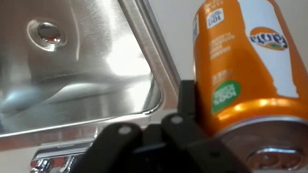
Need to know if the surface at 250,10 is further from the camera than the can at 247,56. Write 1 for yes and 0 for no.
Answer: 1
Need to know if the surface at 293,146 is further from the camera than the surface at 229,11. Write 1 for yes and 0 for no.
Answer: 0
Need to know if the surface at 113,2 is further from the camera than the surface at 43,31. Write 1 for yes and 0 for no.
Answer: 0
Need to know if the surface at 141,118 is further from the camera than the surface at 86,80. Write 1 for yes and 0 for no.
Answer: 0
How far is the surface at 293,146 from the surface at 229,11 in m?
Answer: 0.077 m
